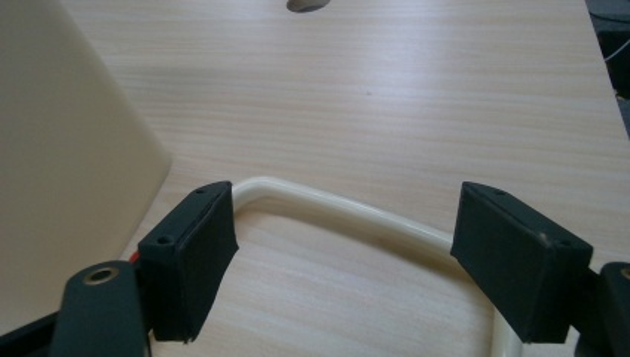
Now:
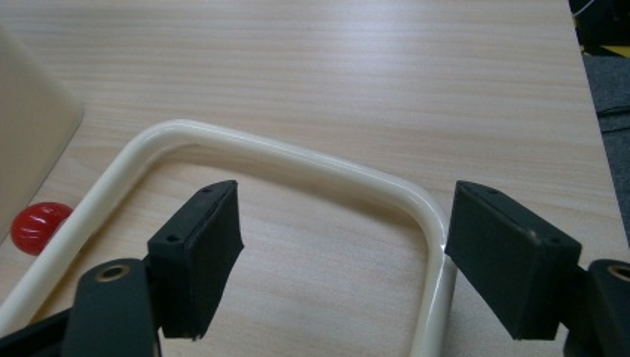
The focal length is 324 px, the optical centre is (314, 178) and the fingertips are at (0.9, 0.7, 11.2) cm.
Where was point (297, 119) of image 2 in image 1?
[363, 177]
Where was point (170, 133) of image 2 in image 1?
[251, 185]
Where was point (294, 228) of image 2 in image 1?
[366, 278]
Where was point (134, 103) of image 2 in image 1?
[215, 155]
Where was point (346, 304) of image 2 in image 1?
[417, 352]
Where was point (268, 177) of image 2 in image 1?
[339, 230]
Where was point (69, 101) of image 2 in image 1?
[162, 153]
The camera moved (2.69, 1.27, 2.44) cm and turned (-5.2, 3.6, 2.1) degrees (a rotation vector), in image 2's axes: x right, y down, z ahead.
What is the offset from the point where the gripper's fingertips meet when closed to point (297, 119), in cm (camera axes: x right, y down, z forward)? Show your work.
Match in image 1: (363, 177)
Lens distortion: small
Corrected for the turn = (363, 177) rotated by (5.2, -3.6, -2.1) degrees = (342, 146)
Disparity in x = 342 − 297 = 45 px
Pixels from centre = 342 − 314 = 28 px
Depth = (focal length × move right − pixels from centre × move ahead) ÷ disparity = (324 × 2.69 − 28 × 2.44) ÷ 45 = (871.56 − 68.32) ÷ 45 = 803.24 ÷ 45 = 17.8 cm
Right of the camera = (x − centre x) × depth ÷ focal length = (297 − 314) × 17.8 ÷ 324 = -0.9 cm
Down from the camera = (y − centre y) × depth ÷ focal length = (119 − 178) × 17.8 ÷ 324 = -3.2 cm
From the fingertips = (right, down, depth) − fingertips = (-0.9, -3.2, 17.8) − (0.9, 0.7, 11.2) = (-1.8, -3.9, 6.6) cm
Between the fingers? no
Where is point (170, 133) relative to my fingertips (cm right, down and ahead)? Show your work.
Match in image 1: (251, 185)
Lens distortion: small
Corrected for the turn = (251, 185) rotated by (5.2, -3.6, -2.1) degrees = (229, 158)
Disparity in x = 229 − 170 = 59 px
Pixels from centre = 229 − 314 = -85 px
Depth = (focal length × move right − pixels from centre × move ahead) ÷ disparity = (324 × 2.69 − (-85) × 2.44) ÷ 59 = (871.56 − (-207.4)) ÷ 59 = 1078.96 ÷ 59 = 18.3 cm
Right of the camera = (x − centre x) × depth ÷ focal length = (170 − 314) × 18.3 ÷ 324 = -8.1 cm
Down from the camera = (y − centre y) × depth ÷ focal length = (133 − 178) × 18.3 ÷ 324 = -2.5 cm
From the fingertips = (right, down, depth) − fingertips = (-8.1, -2.5, 18.3) − (0.9, 0.7, 11.2) = (-9.0, -3.2, 7.1) cm
Between the fingers? no
